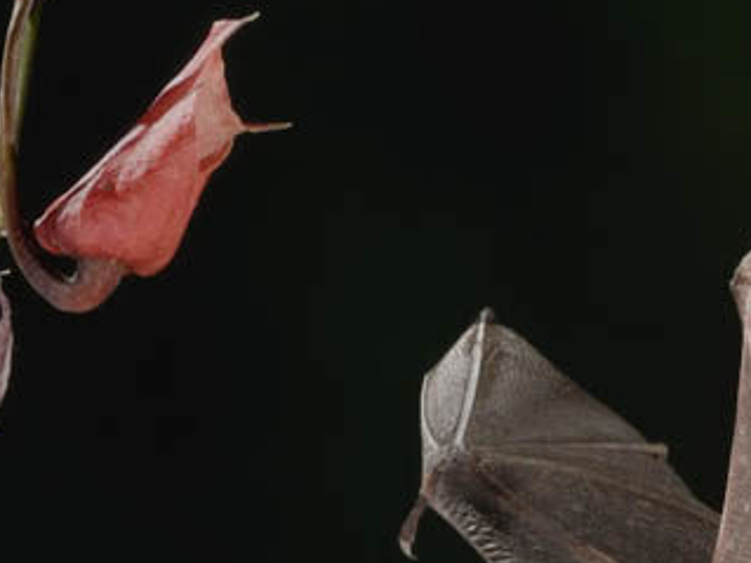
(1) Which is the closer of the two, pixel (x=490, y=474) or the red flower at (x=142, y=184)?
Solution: The red flower at (x=142, y=184) sits closer.
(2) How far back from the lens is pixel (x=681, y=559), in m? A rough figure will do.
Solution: That's 0.48 m.
